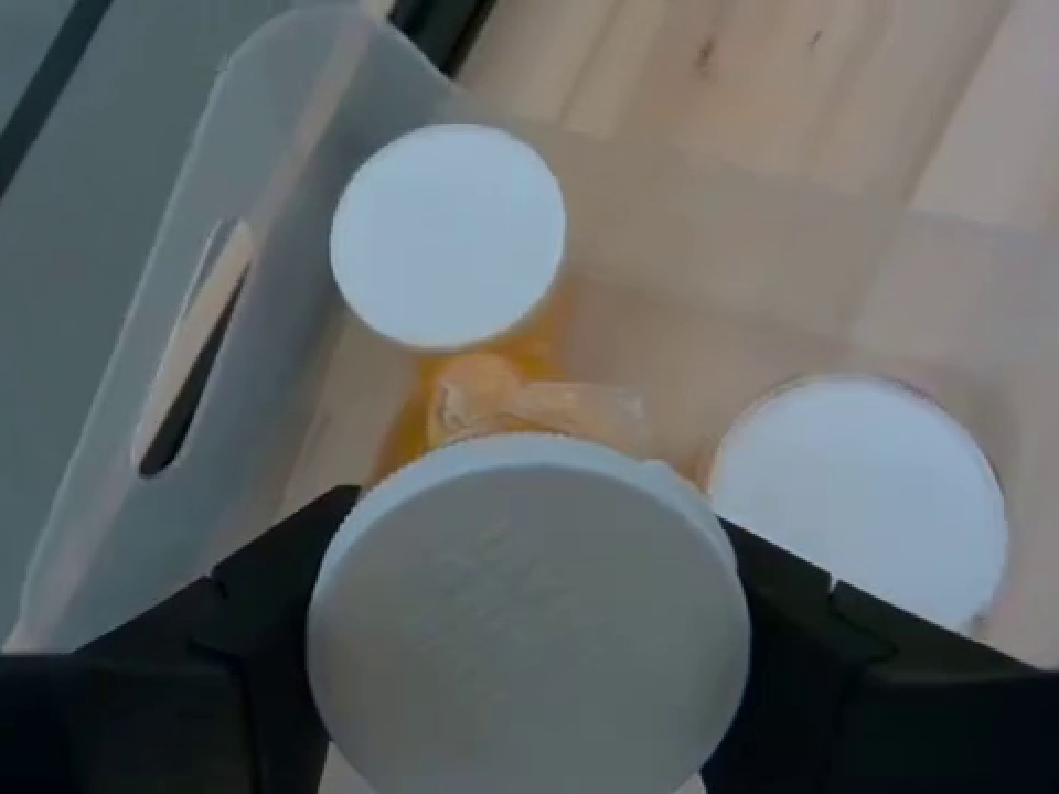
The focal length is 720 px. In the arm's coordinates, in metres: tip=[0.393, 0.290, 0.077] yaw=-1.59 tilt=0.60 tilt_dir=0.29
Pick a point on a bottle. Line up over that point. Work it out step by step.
Bottle: pixel (526, 629)
Going straight down, the gripper lands at: (510, 527)
Gap right in the image ≈ 0.006 m
Gap up in the image ≈ -0.012 m
Image right, in the arm's axes = (cos(yaw), sin(yaw)) = (cos(-1.59), sin(-1.59)) = (-0.019, -1.000)
Image up, in the arm's axes = (-sin(yaw), cos(yaw)) = (1.000, -0.019)
Move = gap right × image right + gap up × image up = 0.006 × (-0.019, -1.000) + (-0.012) × (1.000, -0.019) = (-0.012, -0.006) m
Target = tip + move = (0.393, 0.290) + (-0.012, -0.006) = (0.381, 0.284) m
Length of the move = √((-0.012)² + (-0.006)²) = 0.013 m
Lined up already (within 0.02 m)? 0.013 < 0.02, so yes
